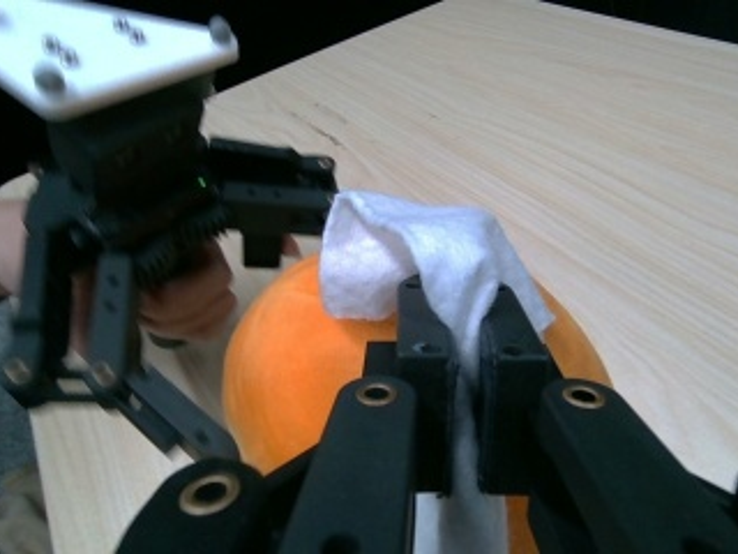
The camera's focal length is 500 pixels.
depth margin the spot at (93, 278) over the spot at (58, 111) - 43 mm.
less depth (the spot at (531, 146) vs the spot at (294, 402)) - The spot at (294, 402).
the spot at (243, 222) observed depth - 207 mm.
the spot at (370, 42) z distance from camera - 575 mm.
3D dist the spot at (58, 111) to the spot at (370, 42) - 489 mm.
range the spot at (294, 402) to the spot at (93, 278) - 119 mm.
